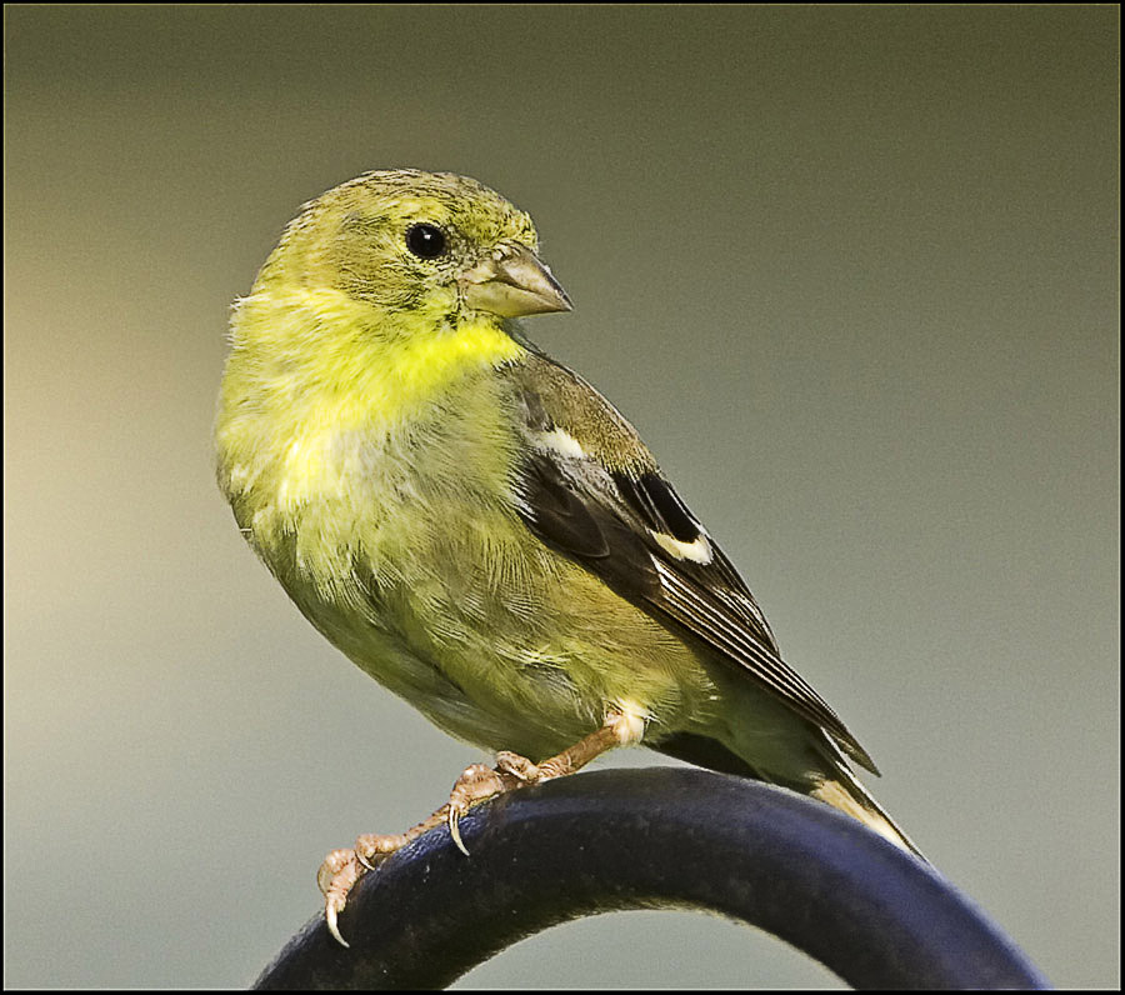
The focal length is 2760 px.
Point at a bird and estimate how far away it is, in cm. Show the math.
Location: (490, 513)
Edges: (278, 244), (909, 850)
Size in pixels = √((909 − 278)² + (850 − 244)²) = 875 px
Real size ≈ 10.7 cm
Depth = focal length × real size / size in pixels = 2760 × 10.7 / 875 = 33.8 cm
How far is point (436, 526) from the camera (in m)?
0.321
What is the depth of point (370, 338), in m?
0.338
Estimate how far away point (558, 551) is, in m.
0.334
